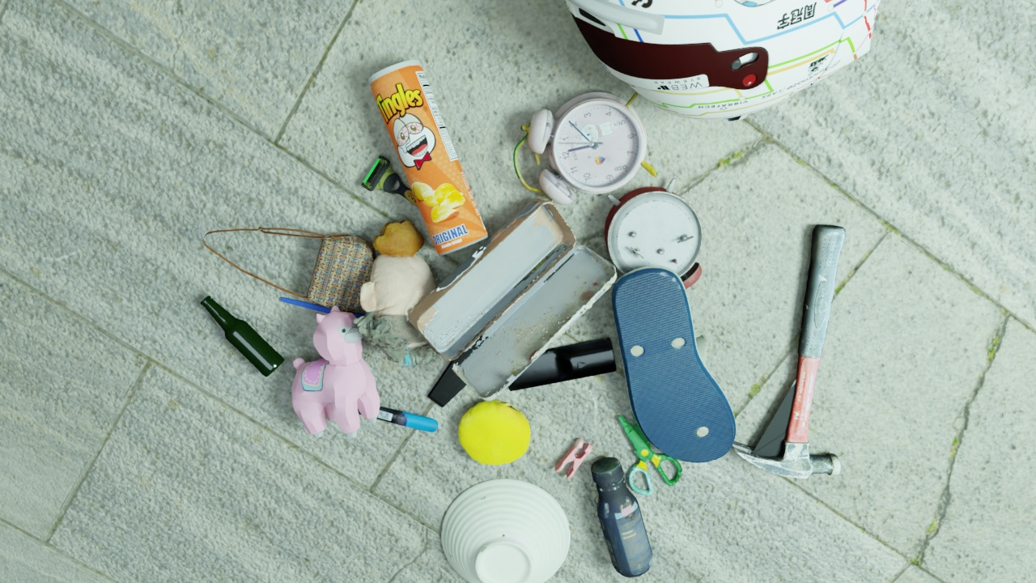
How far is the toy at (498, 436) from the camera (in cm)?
95.7
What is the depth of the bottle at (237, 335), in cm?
93.4
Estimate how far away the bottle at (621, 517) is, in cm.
97.6
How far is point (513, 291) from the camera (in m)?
0.80
